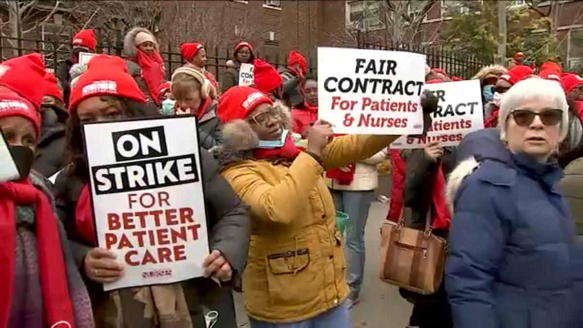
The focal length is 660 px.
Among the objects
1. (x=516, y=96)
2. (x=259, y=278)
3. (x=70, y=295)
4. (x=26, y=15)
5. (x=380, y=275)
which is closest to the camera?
(x=70, y=295)

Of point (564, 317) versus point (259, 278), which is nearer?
point (564, 317)

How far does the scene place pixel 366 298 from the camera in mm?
6117

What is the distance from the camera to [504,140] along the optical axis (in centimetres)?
264

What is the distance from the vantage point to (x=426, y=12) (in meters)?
19.0

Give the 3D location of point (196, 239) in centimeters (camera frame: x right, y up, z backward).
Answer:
(-35, -28, -239)

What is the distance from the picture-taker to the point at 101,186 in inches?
90.5

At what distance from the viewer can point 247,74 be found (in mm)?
7867

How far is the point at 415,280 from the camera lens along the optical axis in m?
3.95

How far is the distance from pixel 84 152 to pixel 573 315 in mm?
1902

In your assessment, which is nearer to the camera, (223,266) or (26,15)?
(223,266)

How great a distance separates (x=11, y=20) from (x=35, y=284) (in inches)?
629

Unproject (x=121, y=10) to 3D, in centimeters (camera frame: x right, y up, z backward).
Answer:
(-461, 415, -1778)

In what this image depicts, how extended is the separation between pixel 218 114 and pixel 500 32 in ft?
53.0

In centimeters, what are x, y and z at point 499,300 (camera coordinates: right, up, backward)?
(78, -51, -247)

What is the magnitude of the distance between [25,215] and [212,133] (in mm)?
2516

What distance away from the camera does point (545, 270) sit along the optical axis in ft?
7.95

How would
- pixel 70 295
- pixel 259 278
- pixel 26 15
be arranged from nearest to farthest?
pixel 70 295, pixel 259 278, pixel 26 15

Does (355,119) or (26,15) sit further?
(26,15)

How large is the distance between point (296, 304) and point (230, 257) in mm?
721

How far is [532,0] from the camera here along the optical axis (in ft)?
74.9

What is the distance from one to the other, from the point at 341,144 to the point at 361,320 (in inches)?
98.6

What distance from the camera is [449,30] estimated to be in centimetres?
2200
